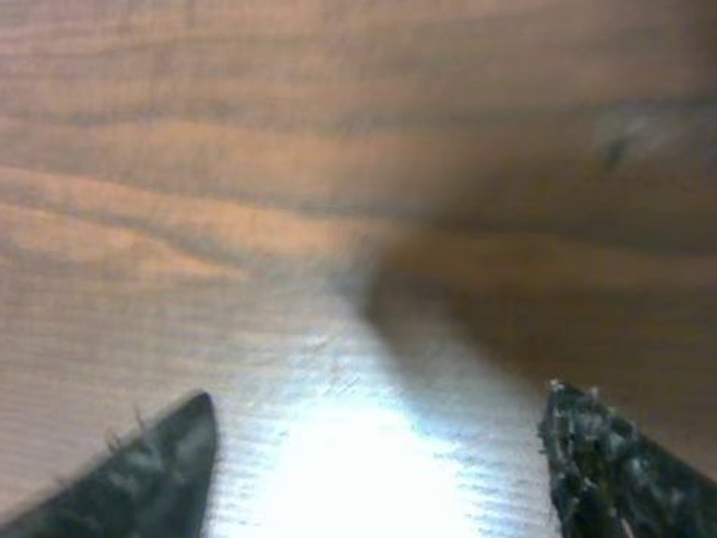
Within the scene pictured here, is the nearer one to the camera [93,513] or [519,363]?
[93,513]

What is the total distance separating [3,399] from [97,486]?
0.154 m

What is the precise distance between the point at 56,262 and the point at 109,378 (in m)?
0.047

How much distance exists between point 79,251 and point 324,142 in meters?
0.097

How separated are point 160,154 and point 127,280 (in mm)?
44

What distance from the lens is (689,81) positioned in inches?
4.66

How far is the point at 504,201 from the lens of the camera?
0.429 feet

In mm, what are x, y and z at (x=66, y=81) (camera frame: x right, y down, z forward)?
(-105, -68, 175)

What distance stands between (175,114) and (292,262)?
0.214ft

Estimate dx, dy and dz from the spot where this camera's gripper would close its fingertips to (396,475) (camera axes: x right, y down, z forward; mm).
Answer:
(9, 24, 42)

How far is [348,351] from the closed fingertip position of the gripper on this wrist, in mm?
49

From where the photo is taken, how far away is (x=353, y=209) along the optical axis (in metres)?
0.143

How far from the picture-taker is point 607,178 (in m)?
0.123

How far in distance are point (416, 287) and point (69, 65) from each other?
14.9 centimetres

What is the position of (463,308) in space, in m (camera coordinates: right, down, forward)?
(0.029, 0.011, 0.133)

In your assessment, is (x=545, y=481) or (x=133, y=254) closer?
(x=545, y=481)

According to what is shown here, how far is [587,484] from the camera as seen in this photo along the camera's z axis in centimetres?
7.9

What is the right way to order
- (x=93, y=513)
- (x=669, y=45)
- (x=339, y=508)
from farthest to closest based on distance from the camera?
(x=339, y=508)
(x=669, y=45)
(x=93, y=513)

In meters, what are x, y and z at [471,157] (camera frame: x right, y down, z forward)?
(0.031, -0.031, 0.134)

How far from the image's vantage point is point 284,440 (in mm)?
147

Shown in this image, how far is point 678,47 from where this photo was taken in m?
0.119

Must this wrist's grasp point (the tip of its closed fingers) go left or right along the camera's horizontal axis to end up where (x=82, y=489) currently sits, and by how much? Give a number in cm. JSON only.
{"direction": "left", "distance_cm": 3.7}

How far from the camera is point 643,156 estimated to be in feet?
0.397

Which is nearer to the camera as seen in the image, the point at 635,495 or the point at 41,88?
the point at 635,495

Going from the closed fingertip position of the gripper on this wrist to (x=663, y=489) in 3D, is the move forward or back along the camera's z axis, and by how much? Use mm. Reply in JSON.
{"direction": "back", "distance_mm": 37}

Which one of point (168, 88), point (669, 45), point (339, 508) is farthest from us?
point (168, 88)

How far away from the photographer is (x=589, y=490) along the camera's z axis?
80 millimetres
